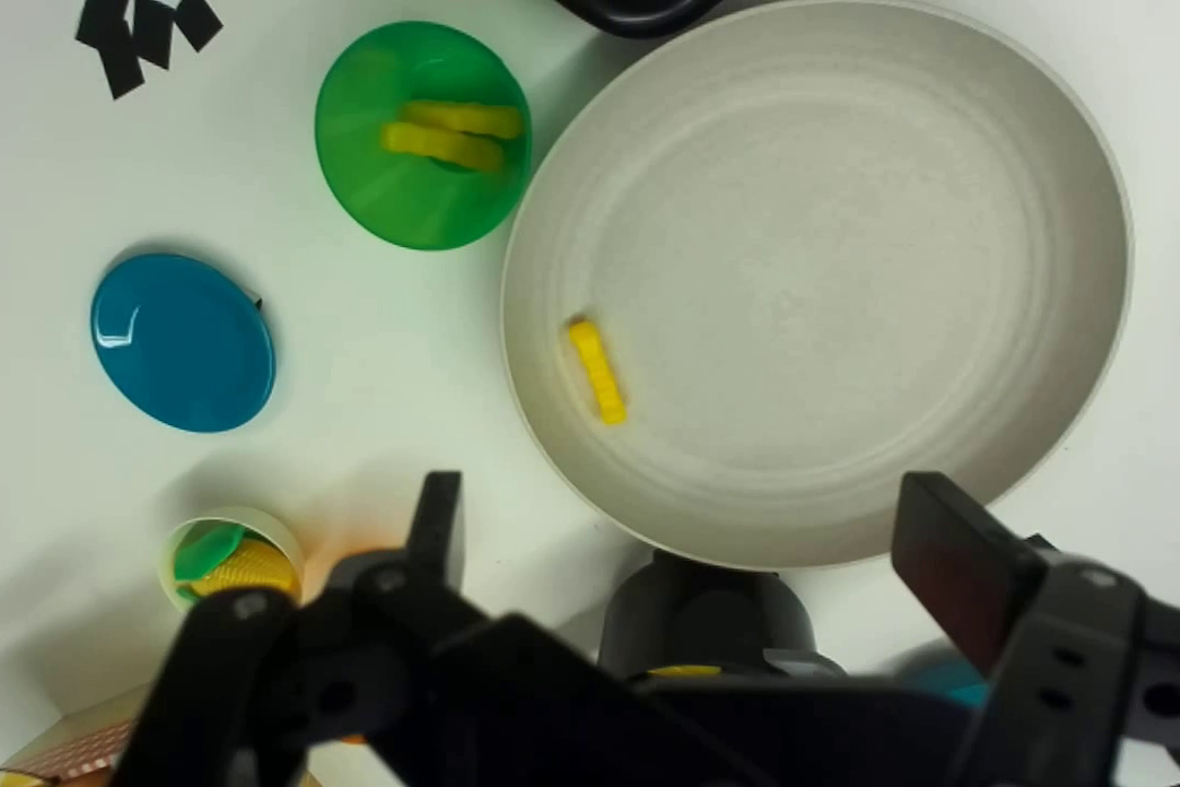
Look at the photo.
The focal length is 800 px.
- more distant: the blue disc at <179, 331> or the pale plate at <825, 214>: blue disc
